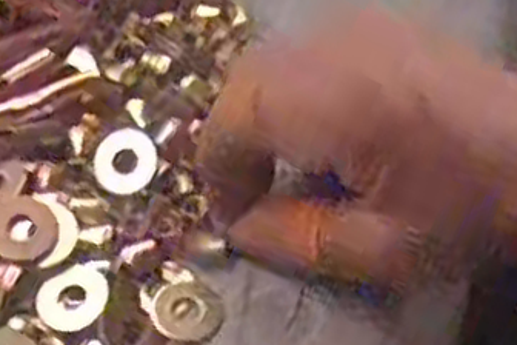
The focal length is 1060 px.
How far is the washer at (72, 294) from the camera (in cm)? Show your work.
Edges: (35, 298), (108, 298)
Actual size ~ 2.1 cm
Size in the image = 108 - 35 = 73 px
Depth = focal length * actual size / size in the image = 1060 * 2.1 / 73 = 30.5 cm
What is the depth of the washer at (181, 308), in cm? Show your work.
Edges: (148, 312), (223, 312)
Actual size ~ 2.2 cm
Size in the image = 223 - 148 = 75 px
Depth = focal length * actual size / size in the image = 1060 * 2.2 / 75 = 31.1 cm
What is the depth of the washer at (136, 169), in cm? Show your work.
Edges: (125, 127), (125, 195)
Actual size ~ 2.1 cm
Size in the image = 195 - 127 = 68 px
Depth = focal length * actual size / size in the image = 1060 * 2.1 / 68 = 32.7 cm
